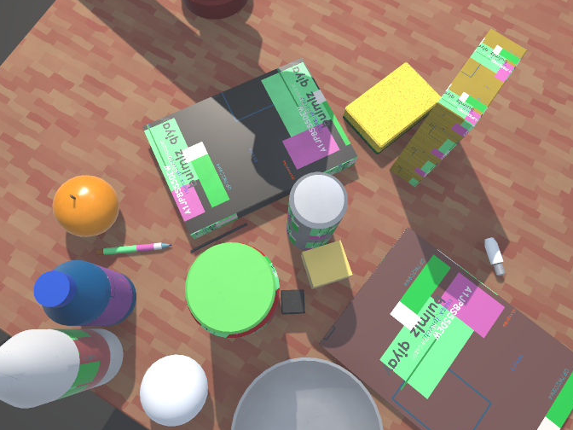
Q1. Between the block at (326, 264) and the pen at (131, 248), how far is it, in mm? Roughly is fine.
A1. about 222 millimetres

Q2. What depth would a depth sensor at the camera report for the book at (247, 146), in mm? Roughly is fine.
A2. about 537 millimetres

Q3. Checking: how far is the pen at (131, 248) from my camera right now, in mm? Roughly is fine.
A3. about 524 millimetres

